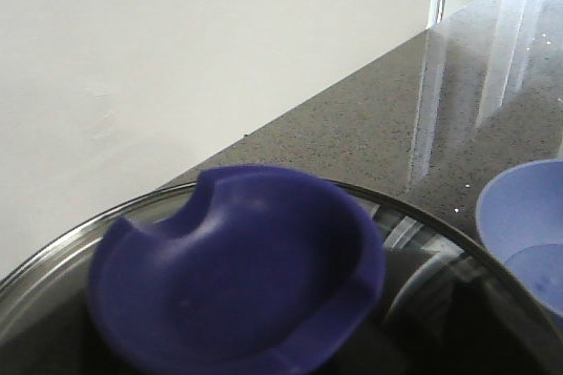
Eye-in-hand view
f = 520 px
Estimate how far the light blue bowl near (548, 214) sits to the left or right of the gripper tips. I need it in cm.
=> 18.2 to the right
Is the light blue bowl beyond where the jaws end up after a 40 cm advance along their pointing direction? True or false?
=> False.
